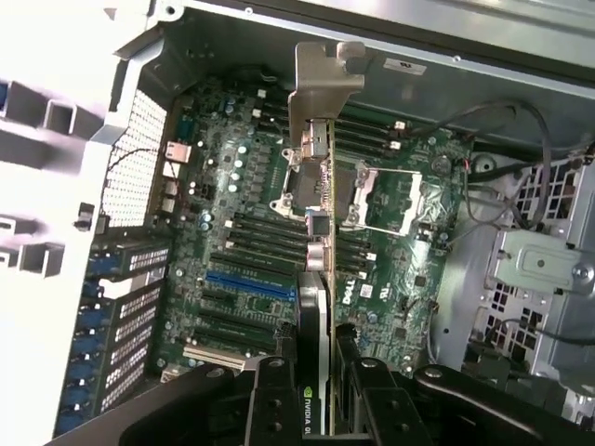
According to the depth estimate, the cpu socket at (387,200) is 38.6 cm from the camera.
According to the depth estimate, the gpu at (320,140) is 15.1 cm from the camera.
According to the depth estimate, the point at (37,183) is 40.6 cm from the camera.
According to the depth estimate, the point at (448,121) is 34.2 cm from the camera.
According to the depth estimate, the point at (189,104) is 36.1 cm from the camera.
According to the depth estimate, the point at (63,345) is 24.2 cm from the camera.
